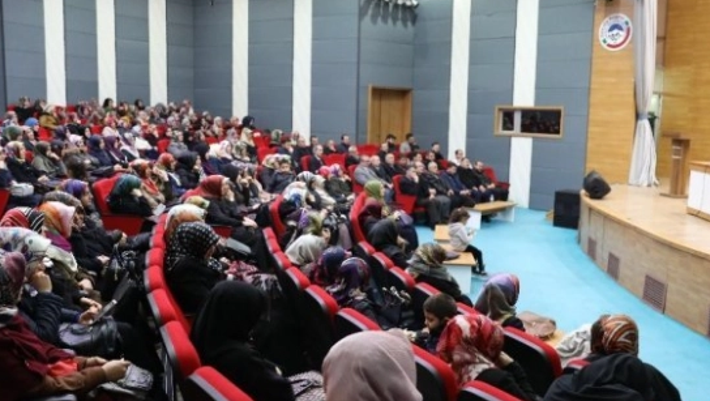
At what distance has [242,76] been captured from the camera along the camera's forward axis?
14580 millimetres

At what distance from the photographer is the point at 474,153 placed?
12.7 metres

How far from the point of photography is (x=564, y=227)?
963cm

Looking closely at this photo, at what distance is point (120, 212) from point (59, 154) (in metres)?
3.01

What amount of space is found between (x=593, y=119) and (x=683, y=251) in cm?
637

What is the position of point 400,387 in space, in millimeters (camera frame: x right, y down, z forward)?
(107, 443, 1503)

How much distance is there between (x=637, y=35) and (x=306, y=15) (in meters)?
6.61

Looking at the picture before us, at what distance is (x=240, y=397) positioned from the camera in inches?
66.3

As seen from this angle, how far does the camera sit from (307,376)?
2.58 m

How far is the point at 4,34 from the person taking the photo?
38.5 ft

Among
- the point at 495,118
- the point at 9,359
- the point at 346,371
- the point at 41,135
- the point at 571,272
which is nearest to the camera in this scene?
the point at 346,371

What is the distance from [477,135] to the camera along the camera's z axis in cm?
1266

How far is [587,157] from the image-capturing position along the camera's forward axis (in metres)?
11.1

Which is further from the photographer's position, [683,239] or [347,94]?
[347,94]

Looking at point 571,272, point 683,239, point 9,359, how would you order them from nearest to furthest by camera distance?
1. point 9,359
2. point 683,239
3. point 571,272

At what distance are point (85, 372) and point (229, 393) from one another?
2.46ft

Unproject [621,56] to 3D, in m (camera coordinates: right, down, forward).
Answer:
(4.42, -2.37, 10.55)

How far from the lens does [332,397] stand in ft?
4.96

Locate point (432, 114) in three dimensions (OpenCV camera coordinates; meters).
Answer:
(1.62, -1.79, 13.33)

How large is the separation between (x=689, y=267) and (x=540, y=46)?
24.4ft

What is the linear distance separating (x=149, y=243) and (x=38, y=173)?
358 centimetres

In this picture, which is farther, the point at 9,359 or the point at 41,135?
the point at 41,135

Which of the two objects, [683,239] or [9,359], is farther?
[683,239]
